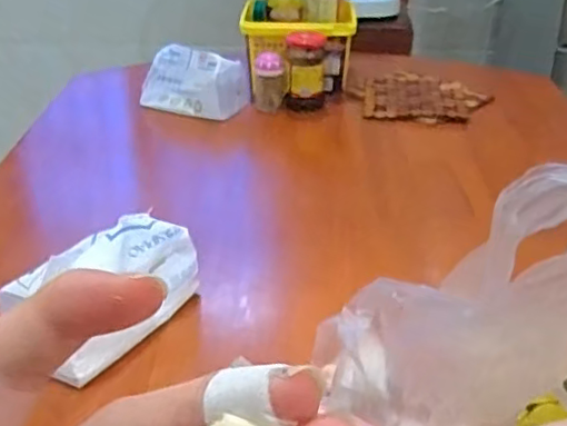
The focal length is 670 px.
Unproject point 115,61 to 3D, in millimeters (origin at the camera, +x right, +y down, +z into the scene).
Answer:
(-540, -485, 2170)

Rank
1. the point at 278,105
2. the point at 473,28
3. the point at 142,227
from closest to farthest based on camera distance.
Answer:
1. the point at 142,227
2. the point at 278,105
3. the point at 473,28

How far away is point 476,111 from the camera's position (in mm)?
1092

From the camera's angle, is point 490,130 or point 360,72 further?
point 360,72

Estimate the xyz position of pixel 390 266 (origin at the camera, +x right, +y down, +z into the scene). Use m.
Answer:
(0.112, 0.056, 0.702)

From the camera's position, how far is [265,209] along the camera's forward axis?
82.1 centimetres

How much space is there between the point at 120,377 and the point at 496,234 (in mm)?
374

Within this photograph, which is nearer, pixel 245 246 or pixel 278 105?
pixel 245 246

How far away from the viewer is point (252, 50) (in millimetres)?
1119

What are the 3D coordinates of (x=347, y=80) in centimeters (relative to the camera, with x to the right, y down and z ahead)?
(11.1, -22.8, 116.1)

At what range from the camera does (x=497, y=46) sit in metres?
2.00

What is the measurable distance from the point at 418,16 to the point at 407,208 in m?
1.46

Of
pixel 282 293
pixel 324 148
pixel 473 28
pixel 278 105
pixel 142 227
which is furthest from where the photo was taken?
pixel 473 28

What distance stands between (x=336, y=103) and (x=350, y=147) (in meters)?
0.15

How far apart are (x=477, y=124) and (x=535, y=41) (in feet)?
3.30

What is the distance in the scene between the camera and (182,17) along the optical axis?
213.0cm

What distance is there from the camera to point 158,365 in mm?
594

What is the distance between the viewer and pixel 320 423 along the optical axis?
0.10 m

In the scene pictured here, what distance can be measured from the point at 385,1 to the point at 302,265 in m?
0.96

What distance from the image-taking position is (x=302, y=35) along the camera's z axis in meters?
1.06

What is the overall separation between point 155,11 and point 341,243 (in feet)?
5.29

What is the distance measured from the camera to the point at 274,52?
108.0 centimetres
